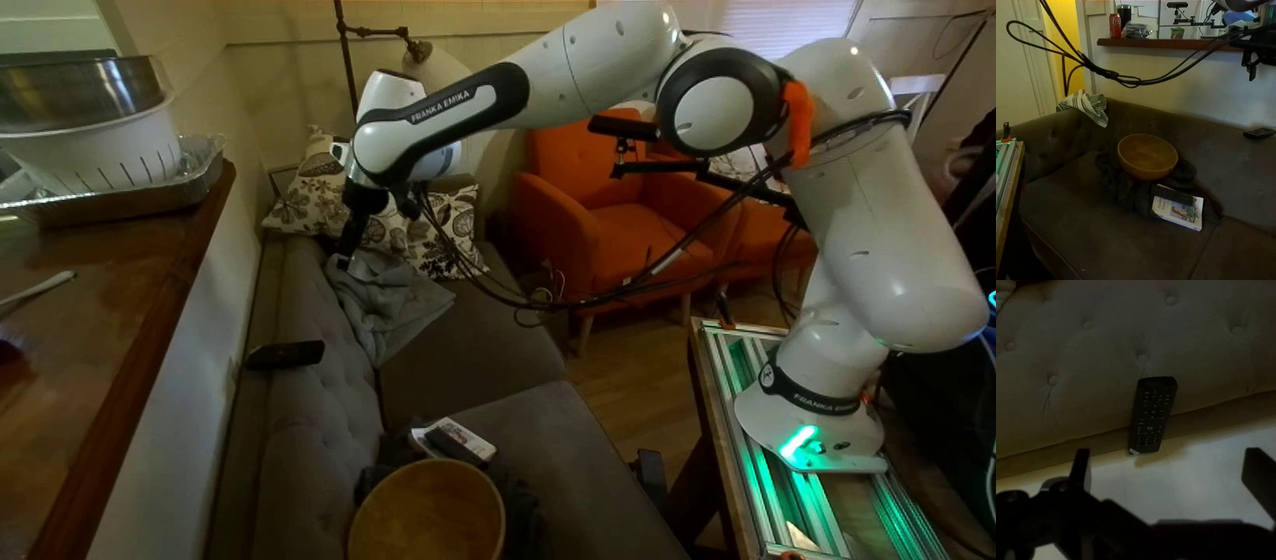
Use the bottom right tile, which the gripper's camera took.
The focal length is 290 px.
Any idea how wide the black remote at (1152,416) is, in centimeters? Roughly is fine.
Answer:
6 cm
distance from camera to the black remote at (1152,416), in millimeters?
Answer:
417 mm
